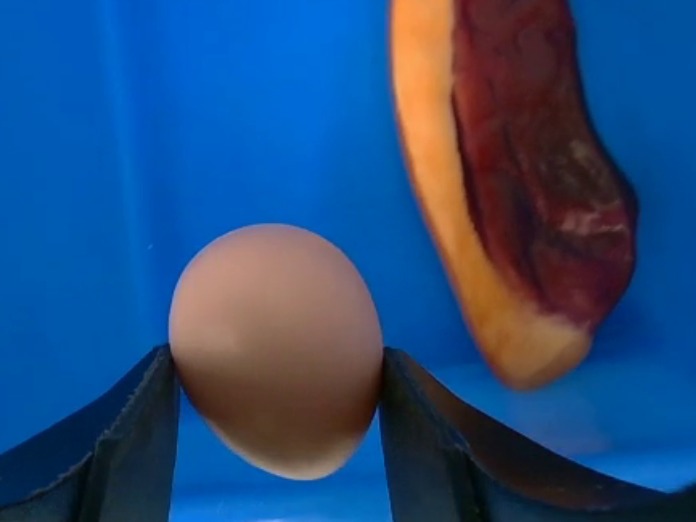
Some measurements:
Prompt: Roughly how far is pixel (584,36) from pixel (140,127) in the actual scene? A rough figure will do.
Response: approximately 23 cm

Prompt: What's the camera depth reading for pixel (277,334)? A rough figure will do.
Response: approximately 13 cm

Prompt: How far is pixel (561,182) from where the picture was taken? A rough figure will do.
Response: approximately 27 cm

Prompt: Is the camera closer to pixel (669,127) than to pixel (584,36)?
Response: yes

Prompt: How far is pixel (439,498) from where the picture was taken? A rough figure will do.
Response: approximately 9 cm

